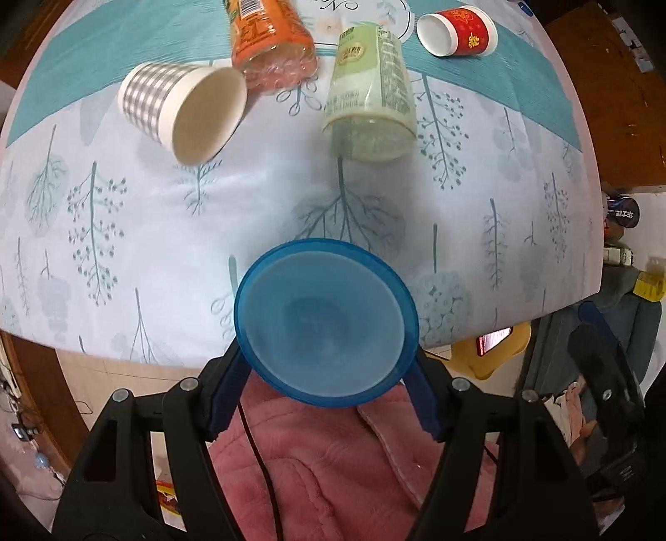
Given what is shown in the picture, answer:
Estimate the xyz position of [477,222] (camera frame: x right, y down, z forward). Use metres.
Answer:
(0.151, -0.042, 0.223)

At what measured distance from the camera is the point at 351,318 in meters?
0.090

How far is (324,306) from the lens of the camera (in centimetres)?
9.1

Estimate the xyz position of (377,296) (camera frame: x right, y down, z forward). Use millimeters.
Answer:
(18, 12, 91)

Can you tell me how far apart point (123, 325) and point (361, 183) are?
243 millimetres

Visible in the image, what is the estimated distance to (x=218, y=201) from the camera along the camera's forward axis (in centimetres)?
18.0

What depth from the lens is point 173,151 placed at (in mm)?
125

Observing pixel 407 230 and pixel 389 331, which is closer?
pixel 389 331

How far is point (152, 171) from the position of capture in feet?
0.542

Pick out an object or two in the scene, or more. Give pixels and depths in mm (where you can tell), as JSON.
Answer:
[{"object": "red paper cup", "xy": [458, 31]}, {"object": "tree-print tablecloth", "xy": [125, 233], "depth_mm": 165}, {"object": "orange drink bottle", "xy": [271, 41]}, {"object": "blue plastic cup", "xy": [326, 322], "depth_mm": 90}, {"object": "grey-checked paper cup", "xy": [182, 110], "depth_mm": 110}, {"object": "pale green bottle", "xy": [370, 95], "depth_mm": 129}]

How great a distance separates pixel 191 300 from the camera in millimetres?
181

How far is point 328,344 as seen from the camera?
0.089 m

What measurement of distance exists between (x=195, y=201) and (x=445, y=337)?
0.256 m

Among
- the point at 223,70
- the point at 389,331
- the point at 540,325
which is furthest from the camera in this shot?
the point at 540,325

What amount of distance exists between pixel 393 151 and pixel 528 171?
0.732ft

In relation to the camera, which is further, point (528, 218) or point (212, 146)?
point (528, 218)

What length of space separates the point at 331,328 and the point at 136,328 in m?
0.190

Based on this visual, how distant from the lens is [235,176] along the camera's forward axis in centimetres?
18.0
